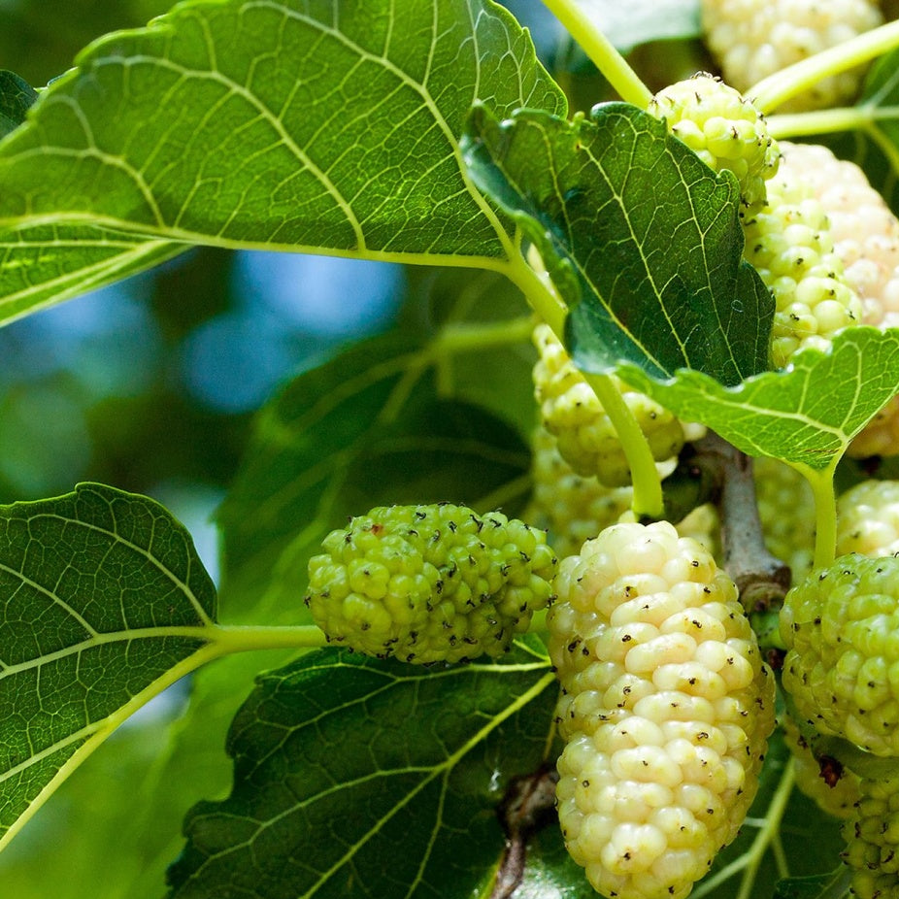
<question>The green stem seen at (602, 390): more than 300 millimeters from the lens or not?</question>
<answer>No</answer>
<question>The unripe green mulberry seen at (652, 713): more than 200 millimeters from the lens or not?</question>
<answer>No</answer>
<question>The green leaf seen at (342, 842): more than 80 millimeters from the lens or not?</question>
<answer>Yes</answer>
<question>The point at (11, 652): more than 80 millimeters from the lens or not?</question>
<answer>Yes</answer>
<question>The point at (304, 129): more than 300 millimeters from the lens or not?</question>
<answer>No</answer>
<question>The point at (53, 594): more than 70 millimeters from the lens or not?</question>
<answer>Yes</answer>
